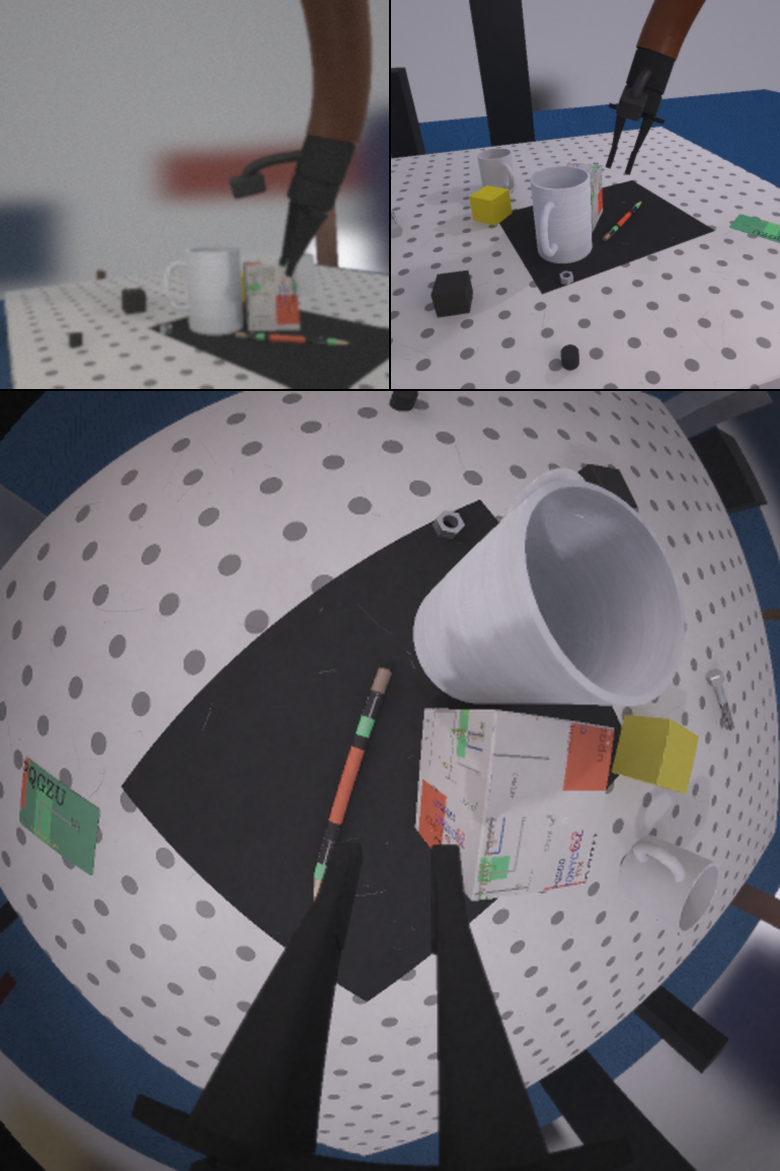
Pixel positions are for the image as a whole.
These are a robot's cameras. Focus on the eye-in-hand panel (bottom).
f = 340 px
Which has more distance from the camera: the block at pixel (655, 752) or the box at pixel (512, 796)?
The block
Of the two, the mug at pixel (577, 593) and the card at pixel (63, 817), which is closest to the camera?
The mug
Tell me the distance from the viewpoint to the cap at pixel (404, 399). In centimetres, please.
About 13.0 centimetres
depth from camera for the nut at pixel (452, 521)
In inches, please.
About 6.6 inches
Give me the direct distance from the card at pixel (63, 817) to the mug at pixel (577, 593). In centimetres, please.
About 34.6 centimetres
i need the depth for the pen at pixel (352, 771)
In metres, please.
About 0.185 metres
